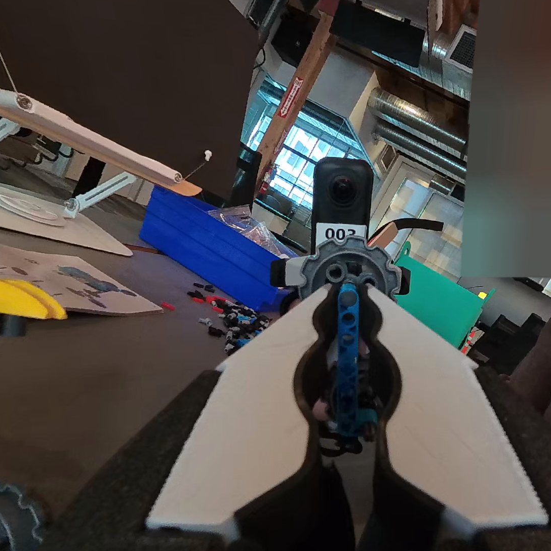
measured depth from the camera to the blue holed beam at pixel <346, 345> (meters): 0.128
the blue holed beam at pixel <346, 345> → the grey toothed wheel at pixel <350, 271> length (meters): 0.032
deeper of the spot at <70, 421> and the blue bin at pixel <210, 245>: blue bin at pixel <210, 245>
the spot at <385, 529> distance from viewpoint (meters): 0.253
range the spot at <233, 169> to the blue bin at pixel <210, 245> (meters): 0.133
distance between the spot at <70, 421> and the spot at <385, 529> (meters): 0.214
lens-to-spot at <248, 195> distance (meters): 2.176
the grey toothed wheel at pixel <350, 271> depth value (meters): 0.150
